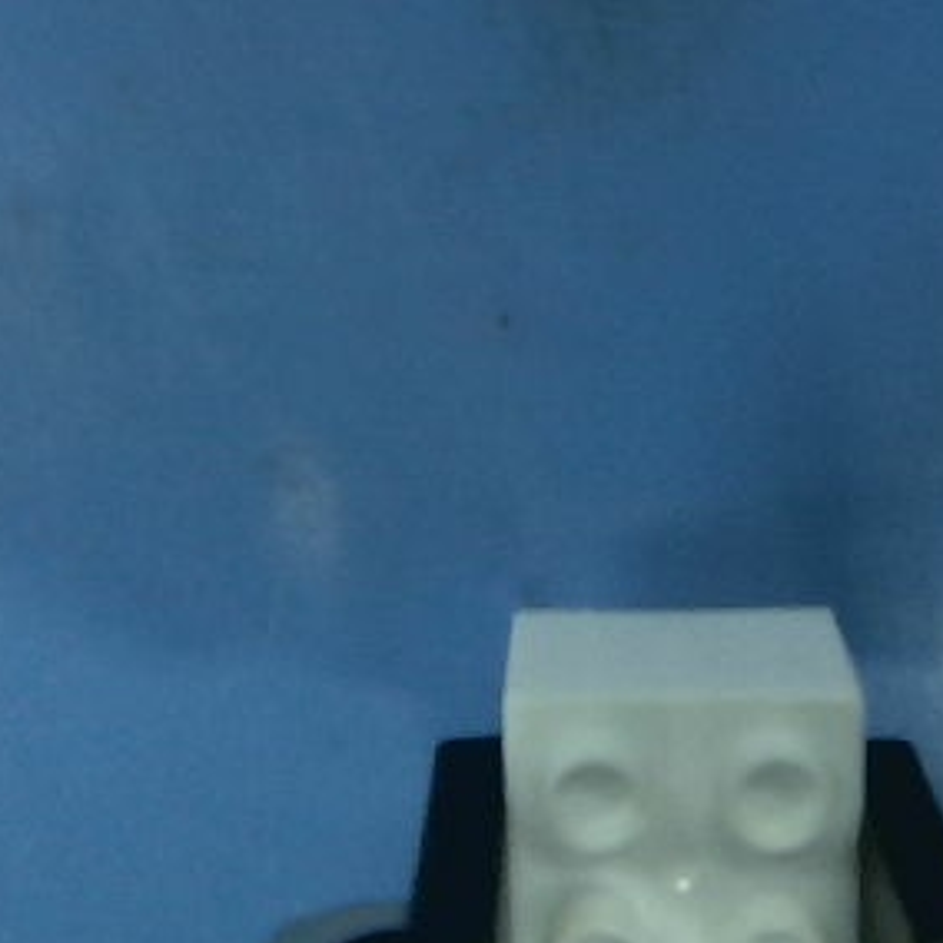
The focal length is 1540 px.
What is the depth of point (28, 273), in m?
0.17
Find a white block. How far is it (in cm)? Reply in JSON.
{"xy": [682, 745], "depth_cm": 13.4}
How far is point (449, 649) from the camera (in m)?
0.17
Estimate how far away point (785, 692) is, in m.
0.13
